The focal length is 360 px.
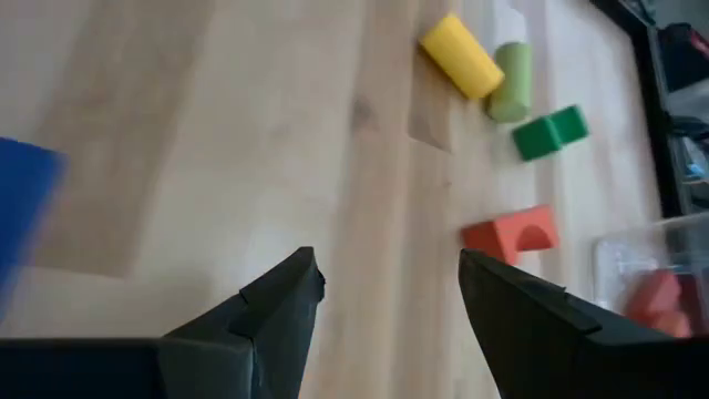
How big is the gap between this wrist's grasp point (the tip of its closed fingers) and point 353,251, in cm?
9.1

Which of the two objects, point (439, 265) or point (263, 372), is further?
point (439, 265)

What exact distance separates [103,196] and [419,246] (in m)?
0.163

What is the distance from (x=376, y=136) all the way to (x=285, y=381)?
0.171 meters

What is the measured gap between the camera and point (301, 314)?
0.279 feet

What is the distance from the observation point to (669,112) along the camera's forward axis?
433 mm

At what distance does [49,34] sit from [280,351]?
171 millimetres

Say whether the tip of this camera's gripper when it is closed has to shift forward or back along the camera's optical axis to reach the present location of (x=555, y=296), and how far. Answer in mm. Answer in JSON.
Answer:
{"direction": "back", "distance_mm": 36}

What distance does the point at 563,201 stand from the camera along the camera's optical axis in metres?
0.313

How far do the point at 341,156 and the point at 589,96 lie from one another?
1.072 ft

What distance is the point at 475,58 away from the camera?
253mm

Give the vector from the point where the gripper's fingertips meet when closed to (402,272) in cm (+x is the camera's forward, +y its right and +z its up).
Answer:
(10.2, 1.3, -2.3)

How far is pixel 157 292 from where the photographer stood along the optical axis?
148 millimetres

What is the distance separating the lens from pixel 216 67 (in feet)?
0.601

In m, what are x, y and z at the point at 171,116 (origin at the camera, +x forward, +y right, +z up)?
(0.166, -0.088, 0.039)

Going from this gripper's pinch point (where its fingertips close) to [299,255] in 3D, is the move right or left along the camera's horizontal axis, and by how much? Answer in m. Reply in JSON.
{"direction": "left", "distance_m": 0.028}

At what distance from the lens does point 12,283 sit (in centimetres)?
12.4

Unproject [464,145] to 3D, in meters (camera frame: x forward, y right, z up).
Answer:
(0.265, 0.076, 0.040)

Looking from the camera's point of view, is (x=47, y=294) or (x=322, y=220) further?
(x=322, y=220)

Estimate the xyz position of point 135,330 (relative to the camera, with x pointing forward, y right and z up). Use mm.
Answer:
(141, -89, -51)

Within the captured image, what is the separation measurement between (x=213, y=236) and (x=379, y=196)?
0.095m

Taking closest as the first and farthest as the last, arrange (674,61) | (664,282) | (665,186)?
(664,282) → (665,186) → (674,61)

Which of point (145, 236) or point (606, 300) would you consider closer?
point (145, 236)

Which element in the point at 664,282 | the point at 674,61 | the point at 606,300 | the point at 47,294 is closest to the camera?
the point at 47,294

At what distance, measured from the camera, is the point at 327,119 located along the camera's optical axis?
0.210 meters

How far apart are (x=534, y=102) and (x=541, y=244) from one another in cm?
14.8

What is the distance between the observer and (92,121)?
0.150 meters
